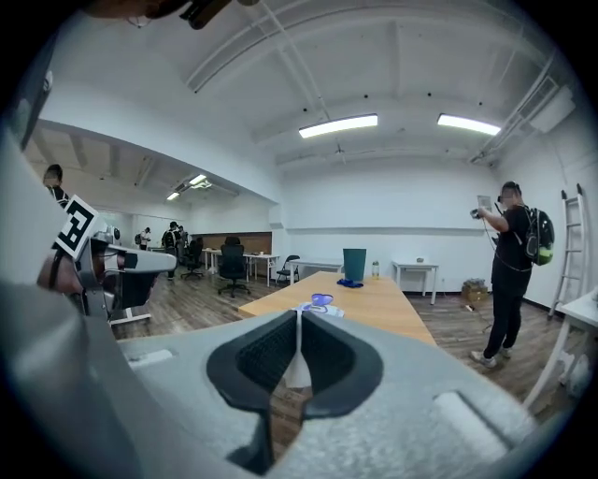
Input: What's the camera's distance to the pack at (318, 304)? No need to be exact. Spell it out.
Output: two feet
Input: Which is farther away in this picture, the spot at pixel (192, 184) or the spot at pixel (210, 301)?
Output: the spot at pixel (192, 184)
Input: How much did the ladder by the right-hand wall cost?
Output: The photo doesn't show what the ladder cost, so I can't tell.
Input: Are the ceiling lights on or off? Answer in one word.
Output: On
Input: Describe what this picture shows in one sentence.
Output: A fisheye view past dark gripper jaws shows a wooden table with a dark green container and a small purple-blue item on it, in a white-walled room with desks, office chairs and several people, one of them standing on the right wearing a backpack.
